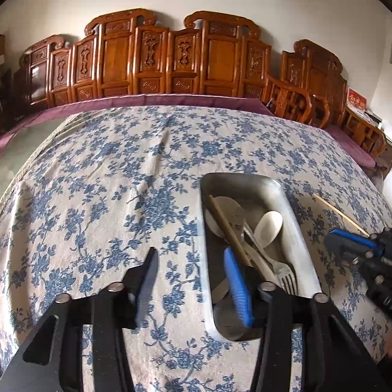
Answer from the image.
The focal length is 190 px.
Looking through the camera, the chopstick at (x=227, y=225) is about 22.0 centimetres away.
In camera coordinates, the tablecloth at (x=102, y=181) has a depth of 30.1 centimetres.
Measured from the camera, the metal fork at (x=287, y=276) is 18.7 centimetres away.
